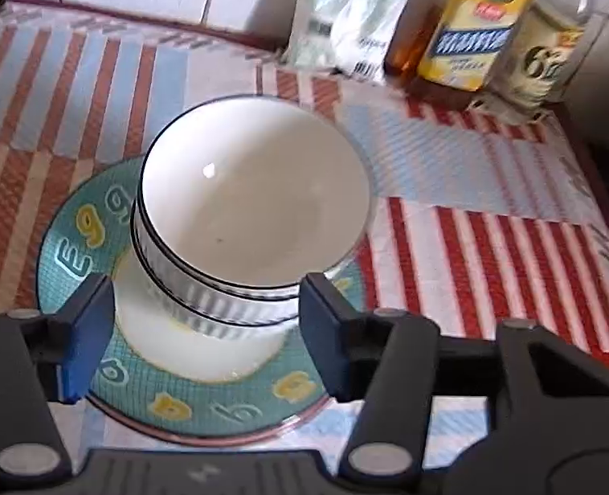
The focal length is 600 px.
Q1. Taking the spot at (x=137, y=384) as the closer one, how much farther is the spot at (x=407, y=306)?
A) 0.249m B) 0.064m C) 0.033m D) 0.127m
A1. D

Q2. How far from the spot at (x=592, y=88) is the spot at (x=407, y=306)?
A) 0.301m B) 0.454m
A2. B

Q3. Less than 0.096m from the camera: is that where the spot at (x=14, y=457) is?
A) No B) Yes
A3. B

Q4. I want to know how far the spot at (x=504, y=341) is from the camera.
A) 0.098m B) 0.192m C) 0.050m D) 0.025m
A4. A

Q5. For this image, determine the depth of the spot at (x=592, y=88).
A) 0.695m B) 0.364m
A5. A

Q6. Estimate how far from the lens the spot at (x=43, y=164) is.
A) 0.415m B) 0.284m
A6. A

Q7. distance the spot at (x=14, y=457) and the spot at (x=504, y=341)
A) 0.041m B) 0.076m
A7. B

